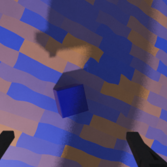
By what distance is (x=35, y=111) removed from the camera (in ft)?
0.814

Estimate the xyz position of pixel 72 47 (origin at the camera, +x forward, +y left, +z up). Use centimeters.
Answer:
(26.7, 2.0, 6.6)

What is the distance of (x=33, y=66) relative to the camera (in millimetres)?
245

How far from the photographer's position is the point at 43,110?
25.3 cm

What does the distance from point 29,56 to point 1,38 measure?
5.0 centimetres

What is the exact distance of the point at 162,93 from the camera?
1.110 ft

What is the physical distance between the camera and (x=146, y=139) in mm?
327

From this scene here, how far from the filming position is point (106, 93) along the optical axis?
0.958 ft

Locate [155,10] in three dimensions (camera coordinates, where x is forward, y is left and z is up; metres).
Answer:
(0.325, -0.155, 0.157)

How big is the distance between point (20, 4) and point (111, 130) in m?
0.282

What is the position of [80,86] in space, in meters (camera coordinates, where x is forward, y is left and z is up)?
(0.228, 0.005, -0.005)

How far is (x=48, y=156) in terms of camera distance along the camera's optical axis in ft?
0.844

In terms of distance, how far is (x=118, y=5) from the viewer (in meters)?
0.296

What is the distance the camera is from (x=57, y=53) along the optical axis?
0.258 meters

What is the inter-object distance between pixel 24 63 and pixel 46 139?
13.6cm
